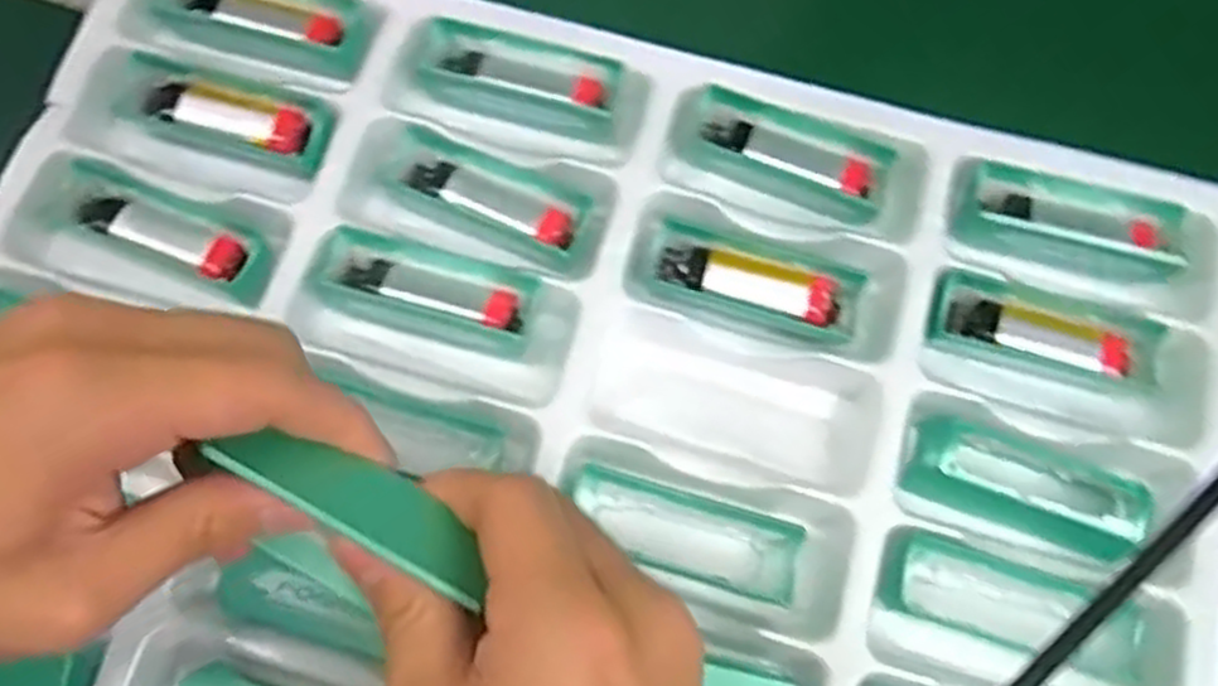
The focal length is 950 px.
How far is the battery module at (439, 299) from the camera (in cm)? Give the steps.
Opposite edges: (342, 270), (521, 316)
Actual size ≈ 6.8 cm
Size in the image = √((521 - 342)² + (316 - 270)²) = 185 px
Distance from the camera = focal length · actual size / size in the image = 950 · 6.8 / 185 = 34.9 cm
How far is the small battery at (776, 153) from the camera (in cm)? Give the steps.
Opposite edges: (703, 127), (872, 183)
Actual size ≈ 7.0 cm
Size in the image = √((872 - 703)² + (183 - 127)²) = 178 px
Distance from the camera = focal length · actual size / size in the image = 950 · 7.0 / 178 = 37.4 cm
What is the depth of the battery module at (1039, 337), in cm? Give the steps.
Opposite edges: (951, 308), (1131, 360)
Actual size ≈ 7.0 cm
Size in the image = √((1131 - 951)² + (360 - 308)²) = 187 px
Distance from the camera = focal length · actual size / size in the image = 950 · 7.0 / 187 = 35.6 cm
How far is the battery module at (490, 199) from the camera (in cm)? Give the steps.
Opposite edges: (413, 166), (574, 233)
Actual size ≈ 6.7 cm
Size in the image = √((574 - 413)² + (233 - 166)²) = 174 px
Distance from the camera = focal length · actual size / size in the image = 950 · 6.7 / 174 = 36.6 cm
